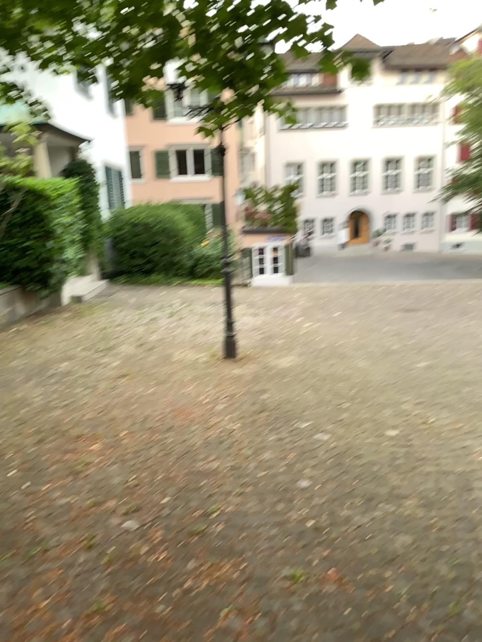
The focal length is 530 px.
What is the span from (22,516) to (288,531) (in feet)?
4.86

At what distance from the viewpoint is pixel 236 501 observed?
10.1 ft

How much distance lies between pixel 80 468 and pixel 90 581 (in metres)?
1.26

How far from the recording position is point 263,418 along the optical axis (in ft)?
14.7

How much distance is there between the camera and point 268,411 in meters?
4.66

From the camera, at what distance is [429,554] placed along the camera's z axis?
99.3 inches

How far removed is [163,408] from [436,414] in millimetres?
2351

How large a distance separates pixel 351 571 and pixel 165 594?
83cm

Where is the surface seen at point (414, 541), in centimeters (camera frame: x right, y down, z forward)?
(85, 110, 263)

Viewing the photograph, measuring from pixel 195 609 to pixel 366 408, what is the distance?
2.80m

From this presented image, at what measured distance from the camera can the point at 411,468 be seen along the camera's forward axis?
3.46m

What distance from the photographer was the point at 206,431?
421cm

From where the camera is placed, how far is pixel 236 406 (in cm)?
481

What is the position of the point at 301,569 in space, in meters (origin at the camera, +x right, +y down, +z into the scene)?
(0.27, 1.14, 2.44)

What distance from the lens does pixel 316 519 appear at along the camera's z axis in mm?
2871

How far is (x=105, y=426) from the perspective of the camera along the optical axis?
436 cm

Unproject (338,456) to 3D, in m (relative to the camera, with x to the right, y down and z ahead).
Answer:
(0.67, 0.95, 3.68)
